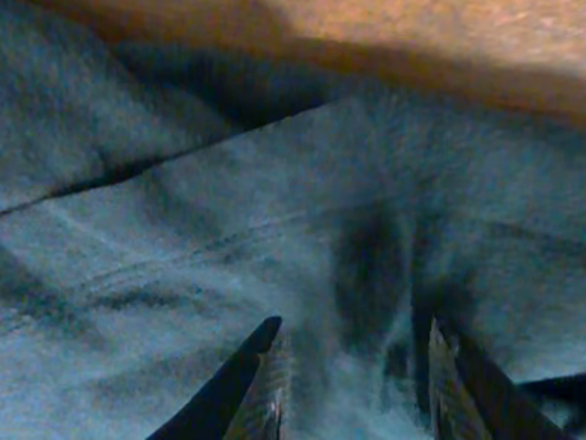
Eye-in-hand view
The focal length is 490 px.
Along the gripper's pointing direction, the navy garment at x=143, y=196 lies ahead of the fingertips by three centimetres.
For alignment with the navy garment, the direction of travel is left.
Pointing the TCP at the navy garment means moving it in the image up.
